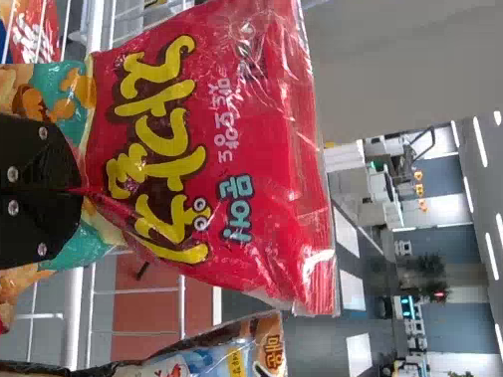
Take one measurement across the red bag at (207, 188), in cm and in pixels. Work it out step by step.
Real size ≈ 13.2 cm
Opposite edges: (184, 12), (221, 285)
Size in pixels = √((221 − 184)² + (285 − 12)²) = 275 px
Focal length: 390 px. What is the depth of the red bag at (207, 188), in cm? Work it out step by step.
Distance from the camera = focal length × real size ÷ size in pixels = 390 × 13.2 ÷ 275 = 18.7 cm
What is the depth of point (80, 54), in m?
0.352
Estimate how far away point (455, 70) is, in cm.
146.3
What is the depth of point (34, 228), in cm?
14.9
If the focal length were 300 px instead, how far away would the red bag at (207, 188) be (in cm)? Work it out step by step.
Distance from the camera = focal length × real size ÷ size in pixels = 300 × 13.2 ÷ 275 = 14.4 cm
